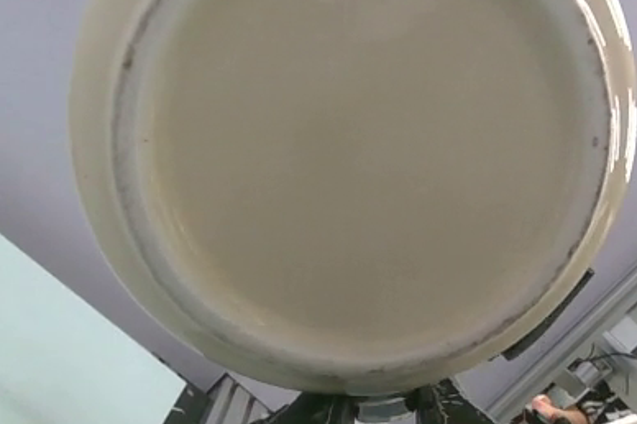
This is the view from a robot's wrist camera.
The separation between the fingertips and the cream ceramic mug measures 7.0cm.
